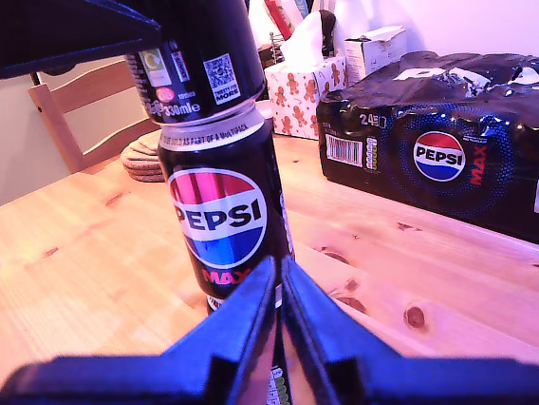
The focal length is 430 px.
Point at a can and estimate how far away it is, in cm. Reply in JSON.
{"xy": [219, 164], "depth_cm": 21.6}
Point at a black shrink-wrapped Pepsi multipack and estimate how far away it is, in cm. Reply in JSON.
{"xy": [459, 134], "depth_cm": 44.4}
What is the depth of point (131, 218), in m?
0.636
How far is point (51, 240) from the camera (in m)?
0.622
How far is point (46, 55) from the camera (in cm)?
19.8
